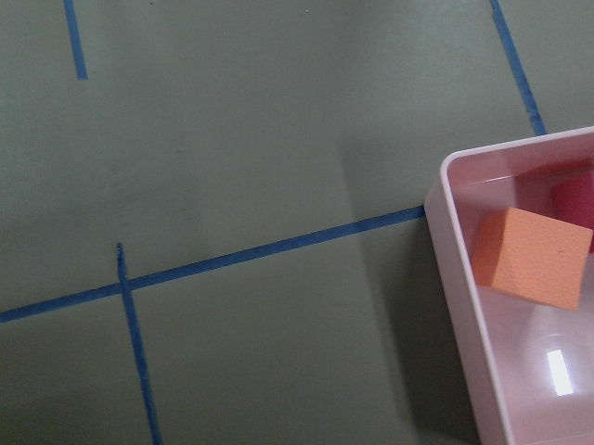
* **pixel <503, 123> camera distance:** 389 mm
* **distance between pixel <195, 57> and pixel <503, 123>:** 295 mm
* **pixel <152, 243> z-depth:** 402 mm
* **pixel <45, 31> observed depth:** 435 mm
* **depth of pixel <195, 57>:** 419 mm
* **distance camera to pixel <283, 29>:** 416 mm
